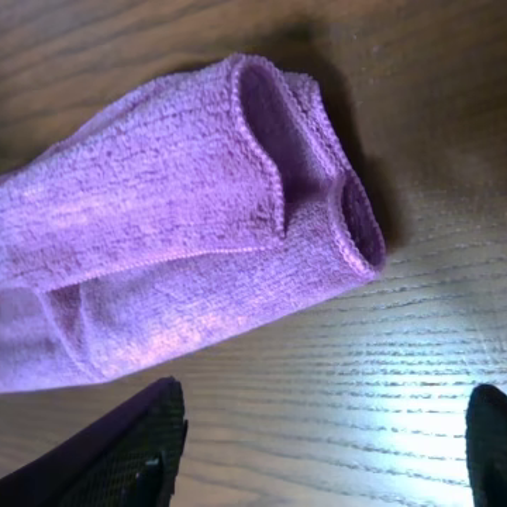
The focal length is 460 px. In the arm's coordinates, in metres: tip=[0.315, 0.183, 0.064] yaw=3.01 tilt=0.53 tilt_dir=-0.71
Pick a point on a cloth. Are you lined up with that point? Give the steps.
Cloth: at (182, 226)
Spot straight below the gripper: (419, 322)
Error right in the image ≈ -0.082 m
Error up in the image ≈ 0.034 m
Image right, in the arm's axes = (cos(yaw), sin(yaw)) = (cos(3.01), sin(3.01)) = (-0.991, 0.131)
Image up, in the arm's axes = (-sin(yaw), cos(yaw)) = (-0.131, -0.991)
Move = error right * image right + error up * image up = -0.082 * (-0.991, 0.131) + 0.034 * (-0.131, -0.991) = (0.077, -0.044) m
Target = tip + move = (0.315, 0.183) + (0.077, -0.044) = (0.392, 0.139) m
Length of the move = sqrt(0.077^2 + (-0.044)^2) = 0.089 m
Lined up (within 0.02 m)? 0.089 >= 0.02, so no
